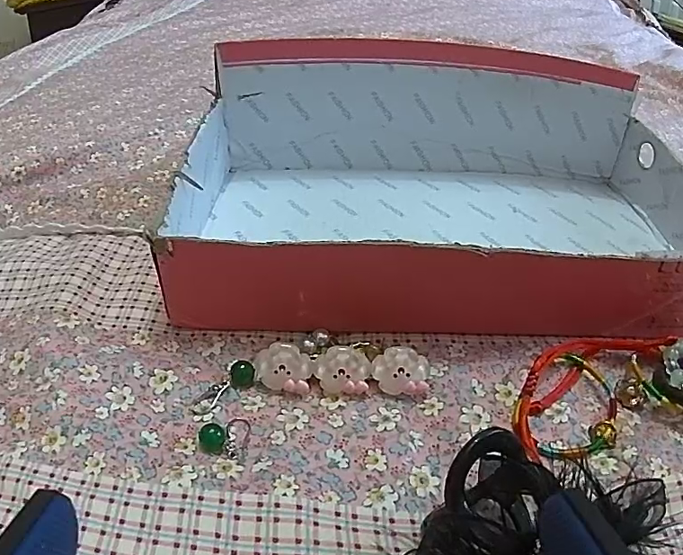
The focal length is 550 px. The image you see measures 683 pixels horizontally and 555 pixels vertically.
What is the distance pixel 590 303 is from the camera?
218 mm

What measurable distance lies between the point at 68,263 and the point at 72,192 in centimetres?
9.3

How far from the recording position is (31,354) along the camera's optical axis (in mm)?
210

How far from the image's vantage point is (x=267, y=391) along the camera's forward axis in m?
0.208

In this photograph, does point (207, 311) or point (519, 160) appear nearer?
point (207, 311)

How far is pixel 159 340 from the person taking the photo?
227 millimetres

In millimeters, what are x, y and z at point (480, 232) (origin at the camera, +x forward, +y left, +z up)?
(295, -76, 25)

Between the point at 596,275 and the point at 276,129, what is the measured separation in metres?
0.219

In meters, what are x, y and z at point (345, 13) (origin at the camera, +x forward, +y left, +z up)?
(0.927, -0.014, 0.484)

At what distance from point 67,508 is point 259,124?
0.289 m

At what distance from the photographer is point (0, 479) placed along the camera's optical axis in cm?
15.8

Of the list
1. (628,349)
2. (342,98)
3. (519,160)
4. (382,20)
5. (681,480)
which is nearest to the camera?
(681,480)

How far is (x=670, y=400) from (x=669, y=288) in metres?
0.050

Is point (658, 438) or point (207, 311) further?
point (207, 311)

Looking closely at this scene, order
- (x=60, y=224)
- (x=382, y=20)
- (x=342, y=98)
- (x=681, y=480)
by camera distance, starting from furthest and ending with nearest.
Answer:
(x=382, y=20) > (x=342, y=98) > (x=60, y=224) > (x=681, y=480)

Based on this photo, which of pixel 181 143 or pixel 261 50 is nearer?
pixel 261 50

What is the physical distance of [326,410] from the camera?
200 millimetres

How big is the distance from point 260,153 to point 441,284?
189 mm

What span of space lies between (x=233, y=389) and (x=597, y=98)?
288mm

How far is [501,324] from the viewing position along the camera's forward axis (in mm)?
227

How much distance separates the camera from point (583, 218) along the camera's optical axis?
0.317 m

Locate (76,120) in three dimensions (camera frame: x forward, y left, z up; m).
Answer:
(0.447, 0.236, 0.148)

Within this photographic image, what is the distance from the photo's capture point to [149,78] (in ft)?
1.827
